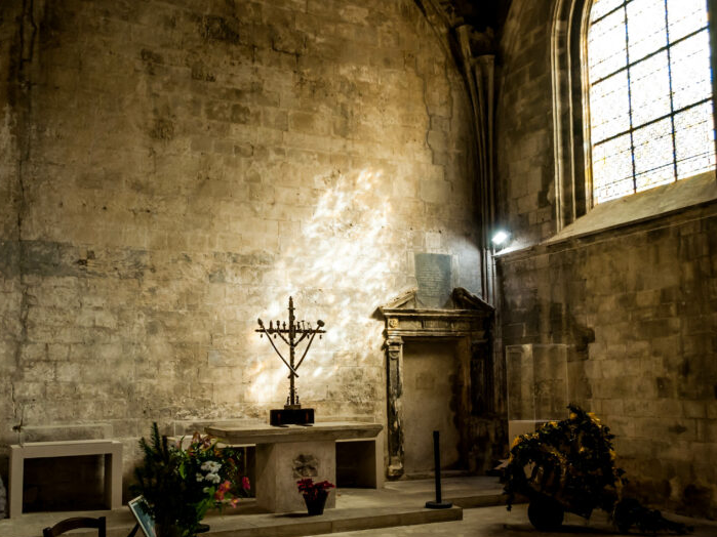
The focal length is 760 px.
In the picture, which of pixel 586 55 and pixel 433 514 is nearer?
pixel 433 514

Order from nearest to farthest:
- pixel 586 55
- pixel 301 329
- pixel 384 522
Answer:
pixel 384 522
pixel 301 329
pixel 586 55

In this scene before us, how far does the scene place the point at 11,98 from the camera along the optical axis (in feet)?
29.8

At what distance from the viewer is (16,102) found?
9.10 metres

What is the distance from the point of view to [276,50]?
35.1ft

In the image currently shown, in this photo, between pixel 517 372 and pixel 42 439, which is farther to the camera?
pixel 517 372

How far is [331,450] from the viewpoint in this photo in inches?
322

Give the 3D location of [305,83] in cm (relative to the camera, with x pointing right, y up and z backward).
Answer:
(-75, 261, -1083)

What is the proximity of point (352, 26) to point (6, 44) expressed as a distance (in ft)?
15.5

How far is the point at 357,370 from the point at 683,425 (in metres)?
4.27

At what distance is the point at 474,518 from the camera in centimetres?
799

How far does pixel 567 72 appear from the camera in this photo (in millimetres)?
10871

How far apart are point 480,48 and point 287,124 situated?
3432 millimetres

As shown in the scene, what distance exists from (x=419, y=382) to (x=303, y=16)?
5.57m

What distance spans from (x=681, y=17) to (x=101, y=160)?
7.24 metres

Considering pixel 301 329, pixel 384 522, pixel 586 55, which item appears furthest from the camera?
pixel 586 55

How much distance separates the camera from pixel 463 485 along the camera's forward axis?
9.85m

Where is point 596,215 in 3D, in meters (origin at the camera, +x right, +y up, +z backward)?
(3.15, 0.70, -10.07)

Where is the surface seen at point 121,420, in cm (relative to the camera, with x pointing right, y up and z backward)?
(-285, -183, -902)

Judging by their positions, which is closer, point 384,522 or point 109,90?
point 384,522

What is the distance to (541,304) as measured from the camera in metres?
10.3

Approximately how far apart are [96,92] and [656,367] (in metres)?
7.48

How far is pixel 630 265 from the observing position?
8.98 m
